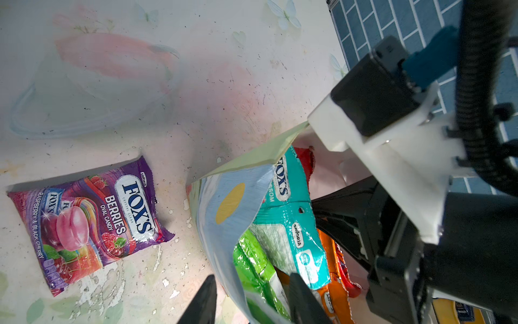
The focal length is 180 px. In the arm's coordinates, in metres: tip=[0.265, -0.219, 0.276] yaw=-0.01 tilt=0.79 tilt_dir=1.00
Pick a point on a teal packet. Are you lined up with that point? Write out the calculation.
Teal packet: pixel (283, 227)
Spot straight below the gripper: (183, 228)
Gap right in the image ~ 0.049 m
Gap up in the image ~ 0.017 m
Image right, in the arm's axes = (cos(yaw), sin(yaw)) = (cos(-0.01), sin(-0.01)) = (1.000, -0.010)
Image up, in the arm's axes = (-sin(yaw), cos(yaw)) = (0.010, 1.000)
Move = gap right * image right + gap up * image up = 0.049 * (1.000, -0.010) + 0.017 * (0.010, 1.000) = (0.049, 0.017) m
Goal = tip + move = (0.265, -0.219) + (0.049, 0.017) = (0.314, -0.202) m
Length of the move = sqrt(0.049**2 + 0.017**2) = 0.052 m
Lined up (within 0.02 m)? 0.052 >= 0.02, so no
